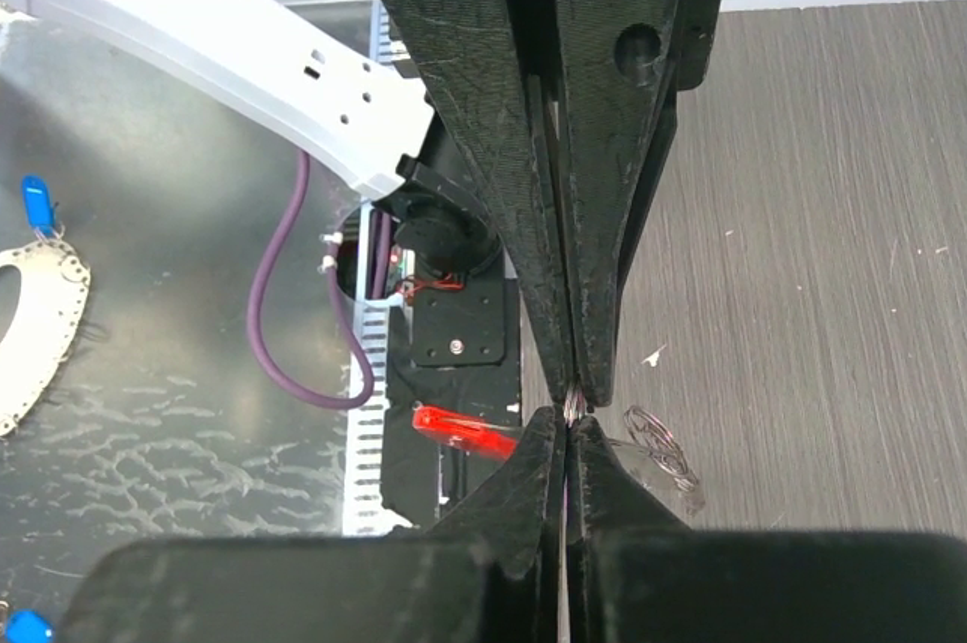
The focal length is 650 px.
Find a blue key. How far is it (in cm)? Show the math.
Pixel: (41, 212)
Edges: (32, 176), (45, 236)
Size in the image = √((45 − 32)² + (236 − 176)²) = 61 px
Physical size ≈ 4.7 cm
Distance = focal length × physical size / size in the image = 650 × 4.7 / 61 = 50.1 cm
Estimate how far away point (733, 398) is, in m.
0.48
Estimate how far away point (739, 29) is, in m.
0.57
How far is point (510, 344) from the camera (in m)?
0.49
